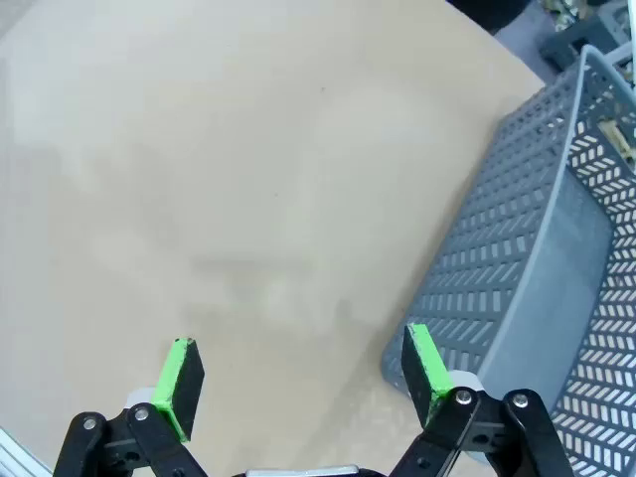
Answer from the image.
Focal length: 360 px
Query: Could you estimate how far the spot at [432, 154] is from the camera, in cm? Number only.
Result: 28.8
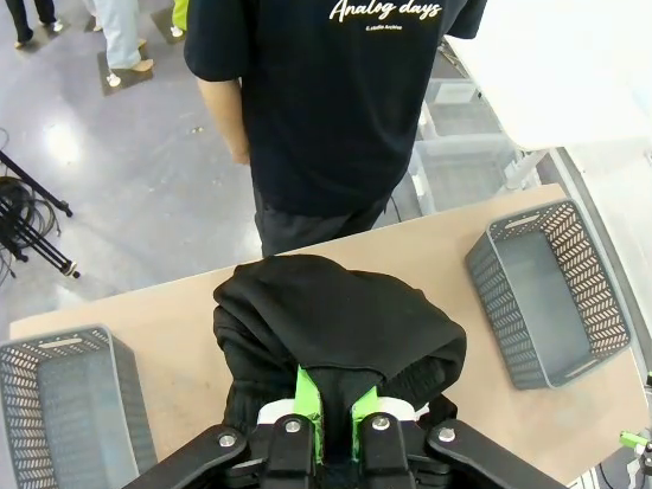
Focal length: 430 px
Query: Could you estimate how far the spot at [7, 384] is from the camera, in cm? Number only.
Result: 52.0
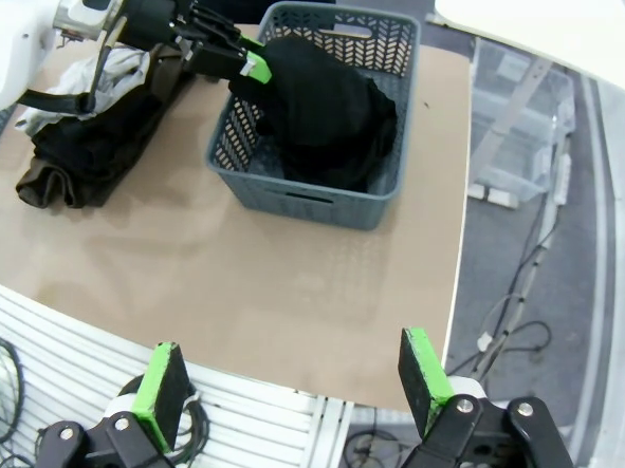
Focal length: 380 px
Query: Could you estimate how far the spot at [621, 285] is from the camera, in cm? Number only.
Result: 120.0
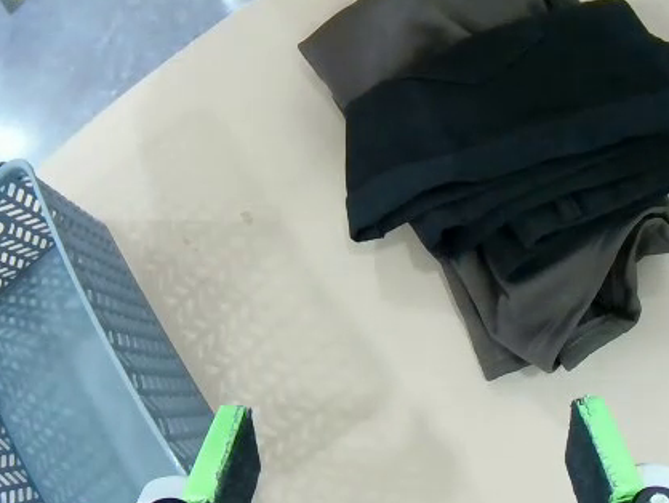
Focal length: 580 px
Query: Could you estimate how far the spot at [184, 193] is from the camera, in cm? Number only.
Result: 50.7
